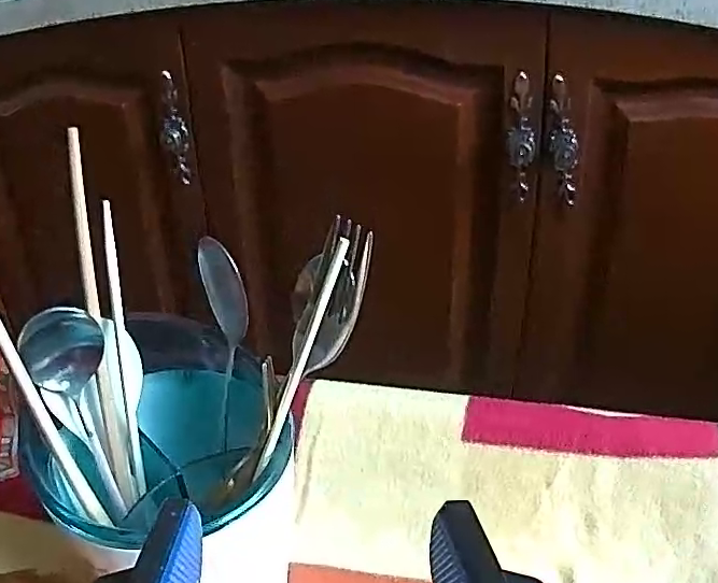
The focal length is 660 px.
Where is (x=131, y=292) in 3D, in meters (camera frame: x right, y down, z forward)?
(-0.321, -0.002, 0.908)

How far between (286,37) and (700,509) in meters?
0.591

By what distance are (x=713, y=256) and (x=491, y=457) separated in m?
0.496

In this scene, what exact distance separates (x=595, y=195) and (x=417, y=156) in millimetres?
203

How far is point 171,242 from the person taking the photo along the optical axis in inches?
33.43

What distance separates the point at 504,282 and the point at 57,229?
611mm

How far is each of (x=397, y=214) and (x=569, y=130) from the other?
0.724 feet

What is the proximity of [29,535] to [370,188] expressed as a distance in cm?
52.6

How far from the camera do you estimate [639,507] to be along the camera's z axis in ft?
1.125

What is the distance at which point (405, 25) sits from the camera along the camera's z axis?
648 millimetres

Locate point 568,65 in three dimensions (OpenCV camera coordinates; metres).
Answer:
(0.217, -0.235, 0.635)

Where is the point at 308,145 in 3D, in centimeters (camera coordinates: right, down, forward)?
(-5.6, -16.6, 74.4)

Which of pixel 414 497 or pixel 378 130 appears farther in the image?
pixel 378 130

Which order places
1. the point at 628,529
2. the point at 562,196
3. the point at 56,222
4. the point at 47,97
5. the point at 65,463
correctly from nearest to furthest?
the point at 65,463, the point at 628,529, the point at 562,196, the point at 47,97, the point at 56,222

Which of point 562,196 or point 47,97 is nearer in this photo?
point 562,196

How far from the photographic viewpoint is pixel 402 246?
0.788m

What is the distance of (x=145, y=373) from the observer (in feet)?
1.046

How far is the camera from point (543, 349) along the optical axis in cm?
81.4

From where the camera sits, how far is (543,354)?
819 mm

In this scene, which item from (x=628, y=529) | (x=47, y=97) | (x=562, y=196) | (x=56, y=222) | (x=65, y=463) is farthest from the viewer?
(x=56, y=222)

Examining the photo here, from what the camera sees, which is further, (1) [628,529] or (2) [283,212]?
(2) [283,212]

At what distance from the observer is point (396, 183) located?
746 mm

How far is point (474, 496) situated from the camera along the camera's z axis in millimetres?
360
